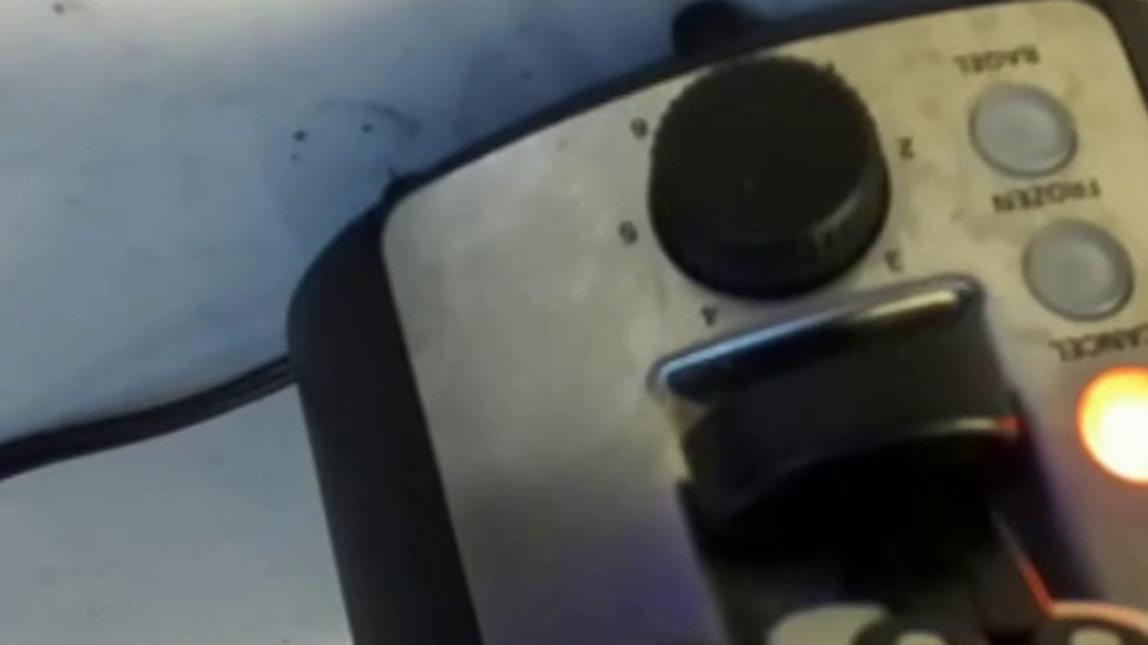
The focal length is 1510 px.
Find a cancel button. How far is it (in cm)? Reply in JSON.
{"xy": [1136, 428], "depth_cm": 15.7}
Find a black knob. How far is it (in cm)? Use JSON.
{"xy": [767, 179], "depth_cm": 15.5}
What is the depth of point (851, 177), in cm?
15.4
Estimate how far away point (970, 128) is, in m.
0.165
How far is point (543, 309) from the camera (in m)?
0.169
